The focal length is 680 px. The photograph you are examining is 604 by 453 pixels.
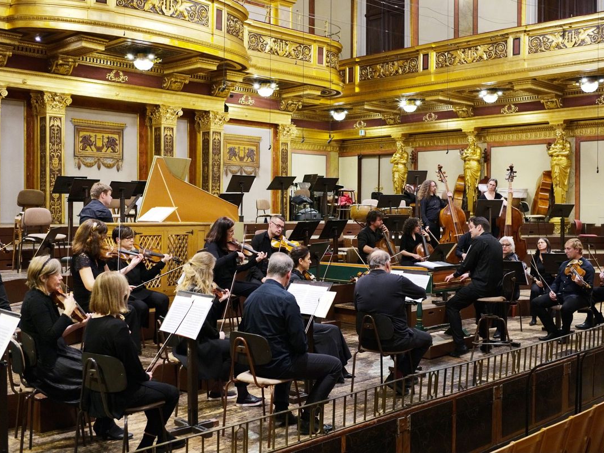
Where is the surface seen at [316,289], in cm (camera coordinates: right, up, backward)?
(11, -47, -500)

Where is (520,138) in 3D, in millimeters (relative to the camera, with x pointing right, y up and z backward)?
(5396, 2162, -16810)

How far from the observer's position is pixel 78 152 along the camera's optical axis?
500 inches

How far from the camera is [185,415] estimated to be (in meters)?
4.98

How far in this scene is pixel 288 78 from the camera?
14481 mm

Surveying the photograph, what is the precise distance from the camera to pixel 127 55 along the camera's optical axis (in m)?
11.5

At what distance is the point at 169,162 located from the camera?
8.48m

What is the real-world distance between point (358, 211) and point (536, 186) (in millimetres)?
5201

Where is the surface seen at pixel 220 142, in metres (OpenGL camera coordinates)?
(-1.72, 1.78, -14.48)

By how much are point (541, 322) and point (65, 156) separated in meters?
8.60

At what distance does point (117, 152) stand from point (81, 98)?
1.24 m

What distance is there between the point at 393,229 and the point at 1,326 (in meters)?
7.03

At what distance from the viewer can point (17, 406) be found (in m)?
4.54

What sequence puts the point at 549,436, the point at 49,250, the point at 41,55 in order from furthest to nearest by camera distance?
the point at 41,55, the point at 49,250, the point at 549,436

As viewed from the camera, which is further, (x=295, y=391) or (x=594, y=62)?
(x=594, y=62)

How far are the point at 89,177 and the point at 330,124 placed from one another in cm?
897

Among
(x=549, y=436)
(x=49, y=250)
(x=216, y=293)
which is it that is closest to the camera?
(x=549, y=436)

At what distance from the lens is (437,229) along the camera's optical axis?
9.97 meters

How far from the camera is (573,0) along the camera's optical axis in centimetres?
1613

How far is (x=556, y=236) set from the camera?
14.9 metres

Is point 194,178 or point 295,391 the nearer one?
point 295,391

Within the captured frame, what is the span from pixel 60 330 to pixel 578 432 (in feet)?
11.5

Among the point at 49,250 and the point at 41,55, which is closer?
the point at 49,250
